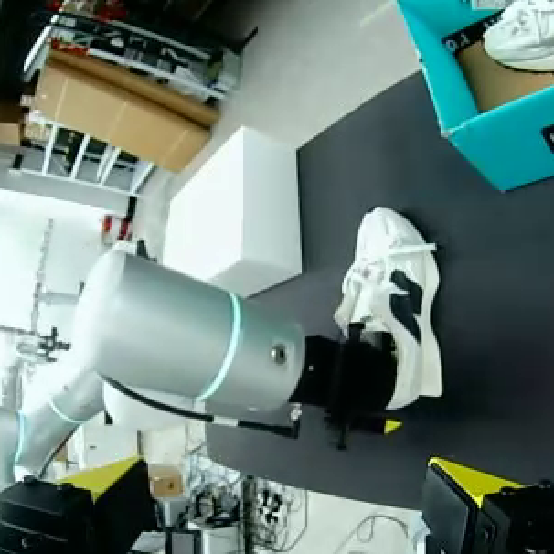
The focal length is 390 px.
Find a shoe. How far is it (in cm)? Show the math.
Pixel: (390, 282)
Edge pixels: (337, 310), (430, 307)
Size in the image = sqrt((430 - 337)**2 + (310 - 307)**2) = 93 px
True size ~ 12.6 cm
Depth = focal length * true size / size in the image = 390 * 12.6 / 93 = 52.8 cm
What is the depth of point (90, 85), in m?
2.486
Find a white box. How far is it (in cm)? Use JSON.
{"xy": [233, 234], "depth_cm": 67.5}
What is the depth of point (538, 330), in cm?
38.7
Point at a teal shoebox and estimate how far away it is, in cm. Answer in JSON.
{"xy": [525, 127], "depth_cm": 29.9}
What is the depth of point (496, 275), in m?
0.437
